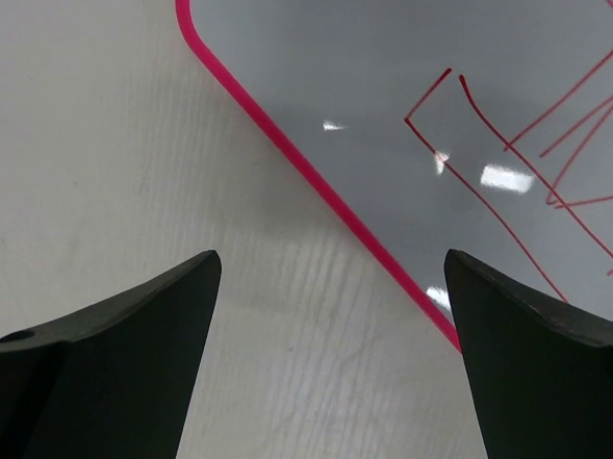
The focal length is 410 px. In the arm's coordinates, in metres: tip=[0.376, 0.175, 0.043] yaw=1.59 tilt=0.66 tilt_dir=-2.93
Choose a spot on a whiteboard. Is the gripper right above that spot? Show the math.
Whiteboard: at (475, 102)
Spot straight below the gripper: (342, 235)
Gap right in the picture ≈ 0.053 m
Gap up in the picture ≈ 0.058 m
Picture right, in the arm's axes = (cos(yaw), sin(yaw)) = (cos(1.59), sin(1.59)) = (-0.019, 1.000)
Picture up, in the arm's axes = (-sin(yaw), cos(yaw)) = (-1.000, -0.019)
Move = gap right · picture right + gap up · picture up = 0.053 · (-0.019, 1.000) + 0.058 · (-1.000, -0.019) = (-0.059, 0.052) m
New position = tip + move = (0.376, 0.175) + (-0.059, 0.052) = (0.317, 0.227) m
Length of the move = √((-0.059)² + 0.052²) = 0.079 m
Lined up (within 0.02 m)? 0.079 ≥ 0.02, so no
